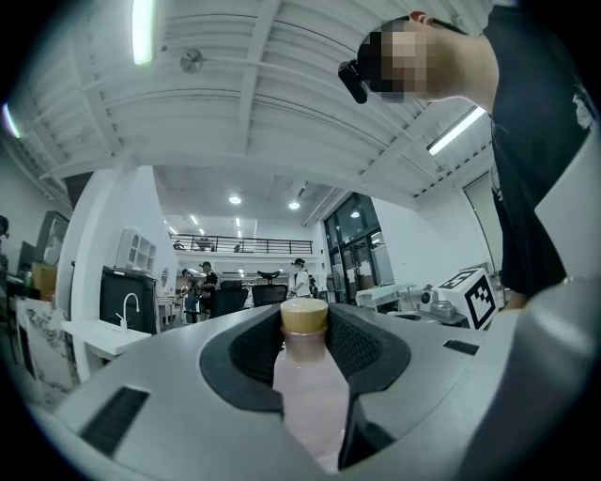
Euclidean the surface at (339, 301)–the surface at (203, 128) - 7.26 m
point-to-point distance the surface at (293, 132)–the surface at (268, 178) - 4.86 m
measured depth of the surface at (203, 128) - 1.23 m
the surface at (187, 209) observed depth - 6.66 m
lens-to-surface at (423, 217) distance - 2.84 m
